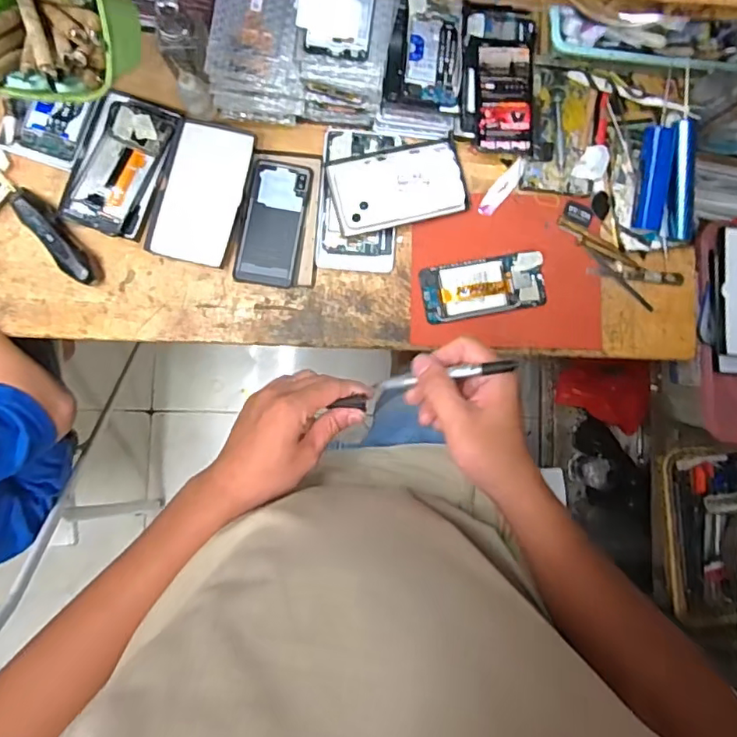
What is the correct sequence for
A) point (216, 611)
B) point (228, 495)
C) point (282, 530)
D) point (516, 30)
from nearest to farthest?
1. point (216, 611)
2. point (282, 530)
3. point (228, 495)
4. point (516, 30)

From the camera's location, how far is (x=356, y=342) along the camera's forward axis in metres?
0.710

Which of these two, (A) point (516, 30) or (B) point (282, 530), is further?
(A) point (516, 30)

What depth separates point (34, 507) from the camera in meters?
0.828

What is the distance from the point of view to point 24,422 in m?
0.646

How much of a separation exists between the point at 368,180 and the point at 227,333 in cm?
26.0

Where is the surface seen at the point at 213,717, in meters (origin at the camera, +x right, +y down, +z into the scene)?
(-0.067, 0.149, 0.269)

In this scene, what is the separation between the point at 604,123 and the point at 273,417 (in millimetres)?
580

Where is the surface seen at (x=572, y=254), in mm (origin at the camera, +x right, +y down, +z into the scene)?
(268, -153, 704)

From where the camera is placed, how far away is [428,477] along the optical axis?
595 mm

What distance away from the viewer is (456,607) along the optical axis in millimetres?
322

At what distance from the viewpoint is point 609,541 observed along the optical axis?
1181 mm

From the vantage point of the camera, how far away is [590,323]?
0.720 metres

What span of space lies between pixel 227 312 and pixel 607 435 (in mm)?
929

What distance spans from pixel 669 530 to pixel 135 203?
2.889ft

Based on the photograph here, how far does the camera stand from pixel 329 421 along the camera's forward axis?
488mm

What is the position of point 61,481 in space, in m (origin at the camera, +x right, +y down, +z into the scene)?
(-0.455, 0.158, 0.877)

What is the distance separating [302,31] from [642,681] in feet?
2.101

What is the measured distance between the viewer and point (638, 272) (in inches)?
28.03

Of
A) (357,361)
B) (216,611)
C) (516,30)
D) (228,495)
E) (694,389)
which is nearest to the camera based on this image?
(216,611)

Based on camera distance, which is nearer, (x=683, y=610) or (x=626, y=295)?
(x=626, y=295)

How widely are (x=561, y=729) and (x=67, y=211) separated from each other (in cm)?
69.7
